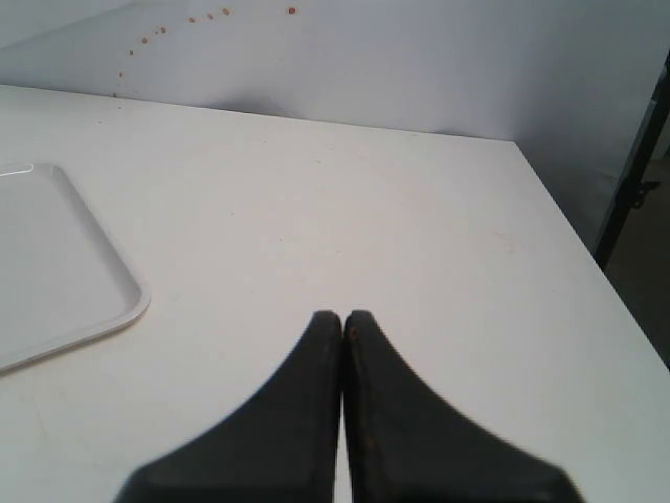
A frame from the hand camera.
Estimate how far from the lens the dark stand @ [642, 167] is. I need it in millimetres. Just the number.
719

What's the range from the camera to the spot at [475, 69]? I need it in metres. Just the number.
0.670

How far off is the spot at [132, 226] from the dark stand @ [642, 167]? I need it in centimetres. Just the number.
66.3

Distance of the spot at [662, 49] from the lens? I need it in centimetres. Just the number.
64.6

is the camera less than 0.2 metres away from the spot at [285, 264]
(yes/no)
no

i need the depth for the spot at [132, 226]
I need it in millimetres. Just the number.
452

